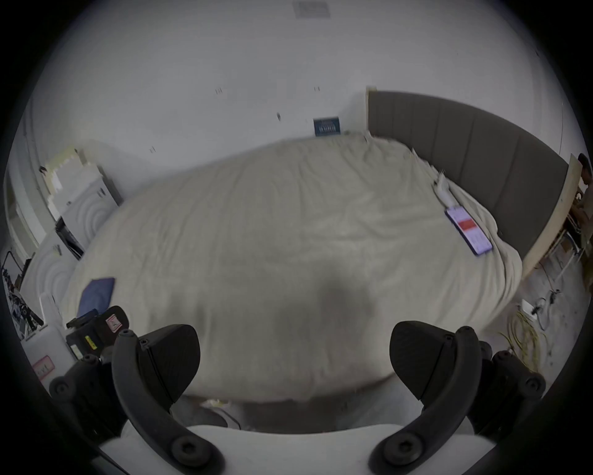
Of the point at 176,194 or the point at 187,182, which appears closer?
the point at 176,194

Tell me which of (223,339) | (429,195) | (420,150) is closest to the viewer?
(223,339)

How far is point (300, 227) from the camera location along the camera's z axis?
41.6 centimetres

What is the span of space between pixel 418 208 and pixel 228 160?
0.98 metres

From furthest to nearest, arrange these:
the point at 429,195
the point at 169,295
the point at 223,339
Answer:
the point at 429,195
the point at 169,295
the point at 223,339

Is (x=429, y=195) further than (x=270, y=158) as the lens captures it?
No

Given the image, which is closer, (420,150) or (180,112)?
(420,150)

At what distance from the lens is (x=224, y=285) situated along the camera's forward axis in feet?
1.09

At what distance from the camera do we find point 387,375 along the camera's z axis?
18.2cm

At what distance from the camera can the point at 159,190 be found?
2.800ft

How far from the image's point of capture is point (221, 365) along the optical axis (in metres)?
0.22

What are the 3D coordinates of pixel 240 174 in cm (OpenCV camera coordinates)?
(-24.3, -27.2, 70.4)

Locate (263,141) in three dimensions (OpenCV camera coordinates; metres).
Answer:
(-0.227, -0.651, 1.062)

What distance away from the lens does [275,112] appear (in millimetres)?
935

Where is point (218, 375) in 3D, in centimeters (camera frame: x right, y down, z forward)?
(-12.8, 22.5, 21.2)

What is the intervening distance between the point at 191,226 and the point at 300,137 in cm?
94.1

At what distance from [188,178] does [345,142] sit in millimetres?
895

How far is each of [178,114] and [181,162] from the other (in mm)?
367

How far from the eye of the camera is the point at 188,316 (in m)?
0.29

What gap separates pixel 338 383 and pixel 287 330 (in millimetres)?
118

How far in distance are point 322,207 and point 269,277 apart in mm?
230

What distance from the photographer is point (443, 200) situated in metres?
0.38

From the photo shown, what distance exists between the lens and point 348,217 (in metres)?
0.41
